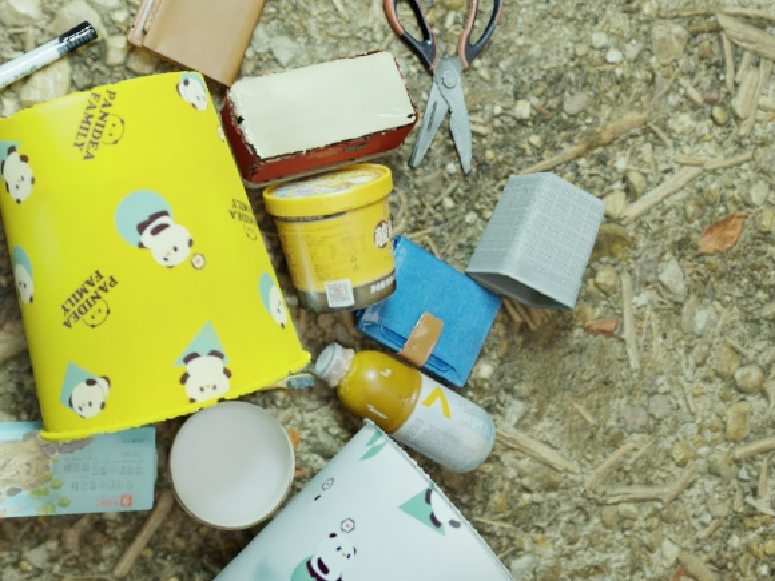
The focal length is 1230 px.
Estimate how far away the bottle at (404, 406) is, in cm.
117.8
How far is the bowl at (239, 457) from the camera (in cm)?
111.6
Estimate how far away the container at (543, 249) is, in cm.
121.3
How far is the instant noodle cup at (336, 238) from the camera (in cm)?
112.6
